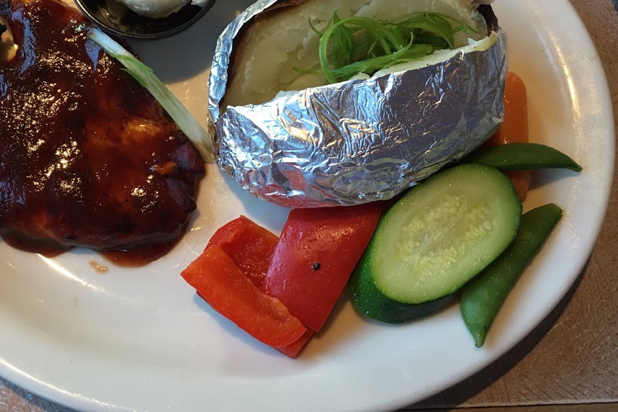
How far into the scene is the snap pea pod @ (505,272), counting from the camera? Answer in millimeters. 264 mm or so.
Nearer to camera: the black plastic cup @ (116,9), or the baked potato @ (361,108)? Should be the baked potato.
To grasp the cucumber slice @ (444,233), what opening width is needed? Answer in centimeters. Roughly 4.0 cm.
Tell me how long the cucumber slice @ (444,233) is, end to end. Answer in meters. That's around 0.064 m.
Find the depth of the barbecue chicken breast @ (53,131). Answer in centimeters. Looks like 27.6 cm.
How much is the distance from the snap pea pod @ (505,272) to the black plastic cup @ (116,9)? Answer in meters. Best guess: 0.190 m.
